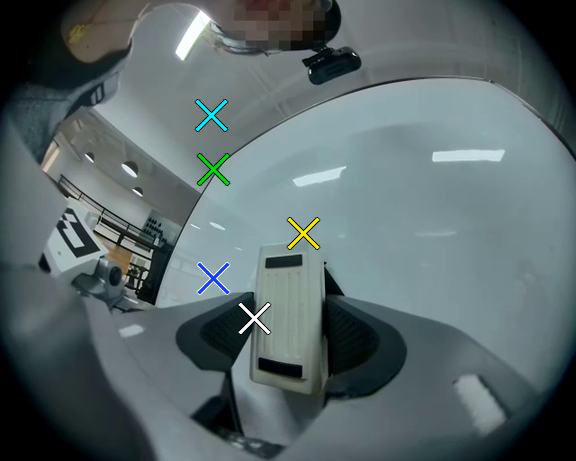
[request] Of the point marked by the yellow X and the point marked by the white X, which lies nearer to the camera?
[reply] the point marked by the white X
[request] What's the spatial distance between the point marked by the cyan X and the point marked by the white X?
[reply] 302.3cm
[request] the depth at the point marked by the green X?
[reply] 249.7cm
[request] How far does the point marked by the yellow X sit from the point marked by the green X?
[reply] 308.4cm
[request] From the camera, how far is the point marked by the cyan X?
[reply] 181.0cm
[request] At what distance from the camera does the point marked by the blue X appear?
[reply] 24.8cm
